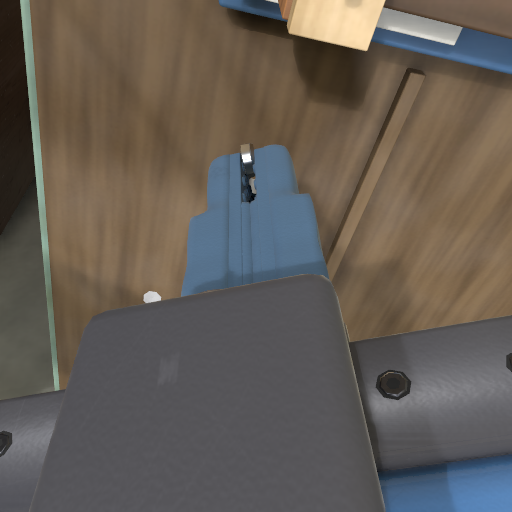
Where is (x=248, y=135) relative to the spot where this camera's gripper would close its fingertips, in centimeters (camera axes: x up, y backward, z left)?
(3.9, -8.8, 0.4)

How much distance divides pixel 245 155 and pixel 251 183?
0.023 meters

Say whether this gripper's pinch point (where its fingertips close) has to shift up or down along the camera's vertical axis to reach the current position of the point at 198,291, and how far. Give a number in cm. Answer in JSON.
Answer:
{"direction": "down", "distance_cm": 3.0}

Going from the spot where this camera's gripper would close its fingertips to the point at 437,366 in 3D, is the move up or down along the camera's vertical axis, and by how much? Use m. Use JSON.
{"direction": "down", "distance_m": 0.038}

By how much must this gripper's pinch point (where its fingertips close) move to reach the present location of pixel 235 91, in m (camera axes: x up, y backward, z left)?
(0.056, -0.073, 0.010)

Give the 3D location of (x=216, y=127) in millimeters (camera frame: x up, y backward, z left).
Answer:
(65, -242, 20)

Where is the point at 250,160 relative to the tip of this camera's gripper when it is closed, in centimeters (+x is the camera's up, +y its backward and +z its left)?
(0.6, 1.5, 0.2)

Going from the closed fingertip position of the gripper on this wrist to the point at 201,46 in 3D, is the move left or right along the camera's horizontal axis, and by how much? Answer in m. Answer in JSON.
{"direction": "left", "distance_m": 0.025}

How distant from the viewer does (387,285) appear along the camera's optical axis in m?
0.321

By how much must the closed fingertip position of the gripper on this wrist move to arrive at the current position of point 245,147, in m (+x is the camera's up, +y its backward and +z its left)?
(0.010, 0.014, 0.003)

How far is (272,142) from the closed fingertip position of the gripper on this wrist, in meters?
0.099

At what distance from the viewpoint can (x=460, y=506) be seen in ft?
0.176

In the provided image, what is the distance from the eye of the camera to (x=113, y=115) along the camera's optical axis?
236mm

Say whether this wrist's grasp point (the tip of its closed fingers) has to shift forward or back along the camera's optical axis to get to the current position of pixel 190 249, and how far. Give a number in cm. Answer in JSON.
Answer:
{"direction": "back", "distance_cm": 4.0}

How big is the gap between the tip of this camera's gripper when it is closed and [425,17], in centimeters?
9.0

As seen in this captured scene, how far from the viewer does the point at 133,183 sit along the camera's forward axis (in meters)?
0.262

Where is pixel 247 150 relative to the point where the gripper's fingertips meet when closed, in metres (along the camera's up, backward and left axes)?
(0.009, 0.015, 0.003)

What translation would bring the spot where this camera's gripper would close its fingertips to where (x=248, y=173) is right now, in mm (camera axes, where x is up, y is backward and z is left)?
(2, 11, 3)
